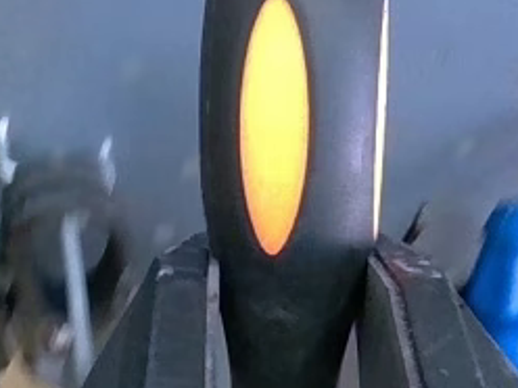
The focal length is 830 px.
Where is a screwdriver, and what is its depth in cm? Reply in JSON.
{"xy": [295, 3], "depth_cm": 10.3}
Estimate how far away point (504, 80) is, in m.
0.222
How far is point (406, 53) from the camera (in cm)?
21.0
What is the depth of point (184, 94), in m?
0.205
